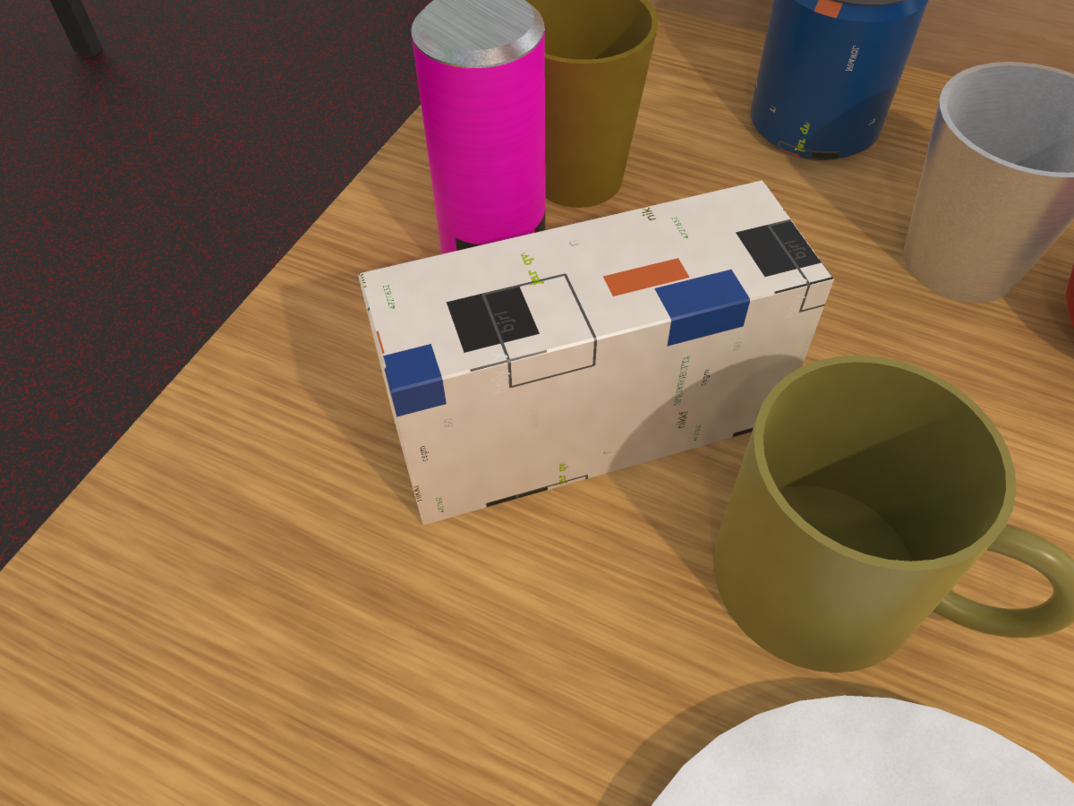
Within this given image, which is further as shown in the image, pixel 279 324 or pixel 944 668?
pixel 279 324

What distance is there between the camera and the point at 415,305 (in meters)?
0.313

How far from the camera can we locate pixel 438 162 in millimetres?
383

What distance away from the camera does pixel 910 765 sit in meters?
0.295

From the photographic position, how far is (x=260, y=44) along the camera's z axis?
213.0 centimetres

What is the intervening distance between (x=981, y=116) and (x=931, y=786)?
0.999 ft

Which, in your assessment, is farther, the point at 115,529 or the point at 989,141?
the point at 989,141

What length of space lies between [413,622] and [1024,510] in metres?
0.255

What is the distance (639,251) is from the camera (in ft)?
1.075

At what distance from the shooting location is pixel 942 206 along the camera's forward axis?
40.2 centimetres

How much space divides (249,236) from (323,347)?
142.2 centimetres

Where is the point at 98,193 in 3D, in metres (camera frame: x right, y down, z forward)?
(-0.904, -0.431, 1.815)

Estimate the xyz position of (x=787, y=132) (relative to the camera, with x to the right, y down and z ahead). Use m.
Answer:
(0.139, -0.150, 0.489)

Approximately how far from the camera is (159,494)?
376mm

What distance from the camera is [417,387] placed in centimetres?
29.3

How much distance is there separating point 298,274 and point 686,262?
0.220 metres

